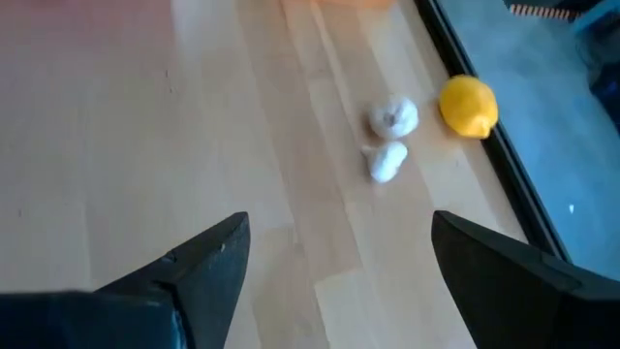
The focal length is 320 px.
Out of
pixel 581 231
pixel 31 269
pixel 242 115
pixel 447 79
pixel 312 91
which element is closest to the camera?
pixel 31 269

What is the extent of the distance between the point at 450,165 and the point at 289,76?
0.190m

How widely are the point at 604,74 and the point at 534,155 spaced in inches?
43.59

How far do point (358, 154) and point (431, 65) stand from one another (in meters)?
0.169

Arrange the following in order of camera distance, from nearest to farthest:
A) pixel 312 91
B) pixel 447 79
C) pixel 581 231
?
pixel 312 91
pixel 447 79
pixel 581 231

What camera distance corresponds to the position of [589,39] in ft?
7.712

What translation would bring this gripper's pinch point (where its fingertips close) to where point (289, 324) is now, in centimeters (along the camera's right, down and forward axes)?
(-2.5, 8.8, 11.5)

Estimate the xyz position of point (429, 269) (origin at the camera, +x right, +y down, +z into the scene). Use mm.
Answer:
(106, 84, 277)

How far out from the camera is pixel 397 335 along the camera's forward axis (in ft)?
0.809

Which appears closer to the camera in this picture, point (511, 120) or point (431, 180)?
point (431, 180)

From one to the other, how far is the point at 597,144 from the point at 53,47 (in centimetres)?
258.9

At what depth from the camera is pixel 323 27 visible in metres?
0.339

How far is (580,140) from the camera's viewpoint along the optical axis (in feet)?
6.177

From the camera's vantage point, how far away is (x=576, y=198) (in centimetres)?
169.1

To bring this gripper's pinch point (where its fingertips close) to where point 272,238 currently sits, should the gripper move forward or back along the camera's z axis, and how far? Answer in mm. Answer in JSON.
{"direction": "forward", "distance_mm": 133}

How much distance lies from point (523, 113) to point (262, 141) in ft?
6.560

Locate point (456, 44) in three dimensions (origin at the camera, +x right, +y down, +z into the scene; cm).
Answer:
(17.6, -15.6, 37.5)

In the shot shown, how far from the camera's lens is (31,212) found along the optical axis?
19.8 centimetres

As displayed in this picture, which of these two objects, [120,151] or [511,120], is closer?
[120,151]

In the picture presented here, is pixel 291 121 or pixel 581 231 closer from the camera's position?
pixel 291 121

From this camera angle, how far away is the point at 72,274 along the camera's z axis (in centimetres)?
19.3

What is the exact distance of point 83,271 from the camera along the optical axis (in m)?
0.196

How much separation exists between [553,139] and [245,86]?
2.111 m

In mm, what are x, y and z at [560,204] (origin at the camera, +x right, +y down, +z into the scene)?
(1307, 155, 1630)

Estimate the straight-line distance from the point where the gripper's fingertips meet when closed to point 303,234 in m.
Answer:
0.145

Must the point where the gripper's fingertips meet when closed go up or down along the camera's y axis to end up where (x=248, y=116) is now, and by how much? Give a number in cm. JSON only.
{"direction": "up", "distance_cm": 6.8}

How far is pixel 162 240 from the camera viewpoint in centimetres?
21.7
